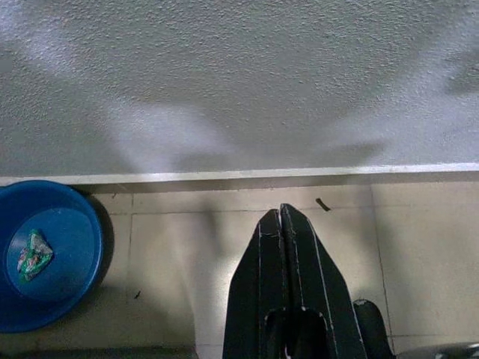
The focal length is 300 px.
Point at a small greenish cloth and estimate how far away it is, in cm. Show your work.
Pixel: (35, 257)
Opposite edges: (24, 281), (43, 239)
Span in the image = sqrt((43 - 24)**2 + (281 - 239)**2) = 46 px
True span ~ 10.4 cm
Distance = focal length * true span / span in the image = 300 * 10.4 / 46 = 67.8 cm
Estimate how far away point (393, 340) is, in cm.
66.7
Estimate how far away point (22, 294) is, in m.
0.67
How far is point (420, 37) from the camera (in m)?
0.26
